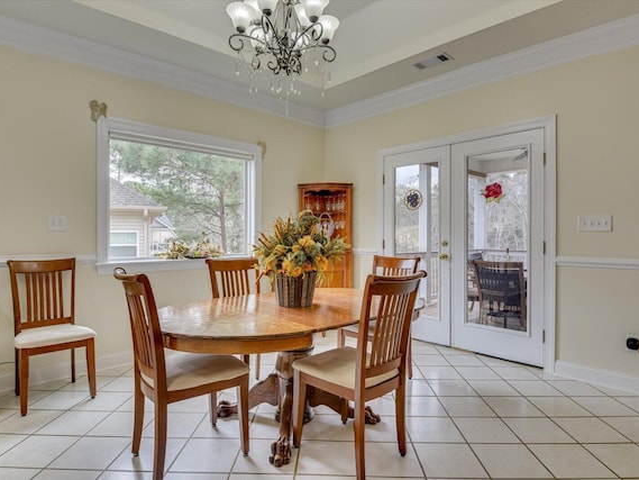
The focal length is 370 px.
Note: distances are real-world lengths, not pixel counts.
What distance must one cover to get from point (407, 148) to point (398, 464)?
3.06 metres

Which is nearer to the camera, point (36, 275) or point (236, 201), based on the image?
point (36, 275)

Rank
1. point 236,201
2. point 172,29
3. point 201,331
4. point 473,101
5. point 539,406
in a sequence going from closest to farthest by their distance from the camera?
point 201,331, point 539,406, point 172,29, point 473,101, point 236,201

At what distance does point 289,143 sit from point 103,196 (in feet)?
7.03

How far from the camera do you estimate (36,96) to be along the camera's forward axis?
2.80 meters

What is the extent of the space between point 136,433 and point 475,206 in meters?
3.18

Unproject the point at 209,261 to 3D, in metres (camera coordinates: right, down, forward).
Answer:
(-0.82, 0.16, 2.74)

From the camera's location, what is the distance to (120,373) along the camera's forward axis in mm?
3027

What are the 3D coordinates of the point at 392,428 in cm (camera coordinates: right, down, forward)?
(43, 112, 218)

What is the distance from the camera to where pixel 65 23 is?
270 centimetres

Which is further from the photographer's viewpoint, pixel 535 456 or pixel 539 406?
pixel 539 406

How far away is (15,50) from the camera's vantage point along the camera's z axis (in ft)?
8.92

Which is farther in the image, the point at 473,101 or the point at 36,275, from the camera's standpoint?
the point at 473,101

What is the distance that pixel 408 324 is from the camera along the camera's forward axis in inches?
75.6

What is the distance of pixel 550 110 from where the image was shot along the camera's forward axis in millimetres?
3014

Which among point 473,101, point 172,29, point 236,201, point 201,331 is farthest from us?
point 236,201

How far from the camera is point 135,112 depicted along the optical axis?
3256 mm

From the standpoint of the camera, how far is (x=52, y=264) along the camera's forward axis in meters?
2.77

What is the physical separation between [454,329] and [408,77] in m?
2.53

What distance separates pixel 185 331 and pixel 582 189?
3.02m

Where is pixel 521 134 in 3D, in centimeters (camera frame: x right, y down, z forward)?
(174, -91, 318)

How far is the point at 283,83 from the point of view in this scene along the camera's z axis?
12.7 ft

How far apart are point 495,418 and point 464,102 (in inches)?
108
